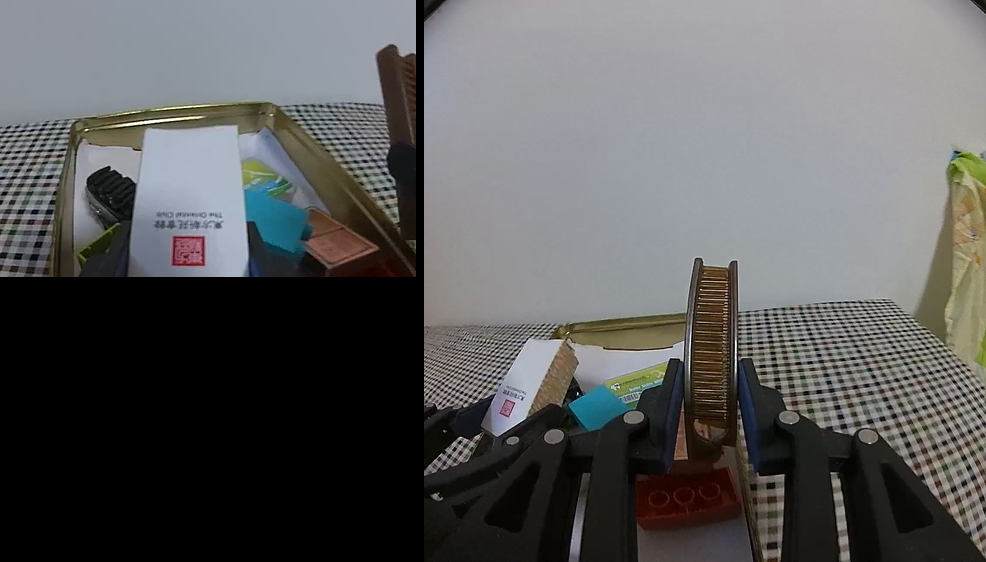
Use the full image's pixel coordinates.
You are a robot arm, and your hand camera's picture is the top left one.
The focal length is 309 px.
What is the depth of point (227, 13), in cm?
30.3
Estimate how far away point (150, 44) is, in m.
0.311
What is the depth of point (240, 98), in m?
0.363
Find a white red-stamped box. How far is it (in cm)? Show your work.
Pixel: (188, 216)
Endpoints: (132, 219), (245, 219)
Size in the image = 245 - 132 = 113 px
True size ~ 4.2 cm
Depth = focal length * true size / size in the image = 309 * 4.2 / 113 = 11.5 cm
